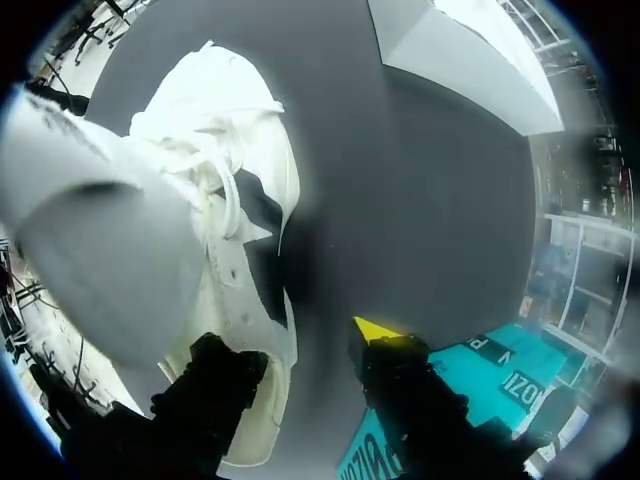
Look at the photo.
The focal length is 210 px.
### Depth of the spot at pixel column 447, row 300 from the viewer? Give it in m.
Approximately 0.200 m.

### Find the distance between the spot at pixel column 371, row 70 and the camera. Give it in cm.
Somewhere near 15.1 cm.

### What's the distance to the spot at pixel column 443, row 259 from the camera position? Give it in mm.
Roughly 190 mm from the viewpoint.

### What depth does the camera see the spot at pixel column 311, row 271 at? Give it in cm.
Maybe 17.5 cm.

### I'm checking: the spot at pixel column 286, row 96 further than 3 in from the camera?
yes

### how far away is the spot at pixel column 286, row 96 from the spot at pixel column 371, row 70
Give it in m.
Around 0.091 m, point to point.

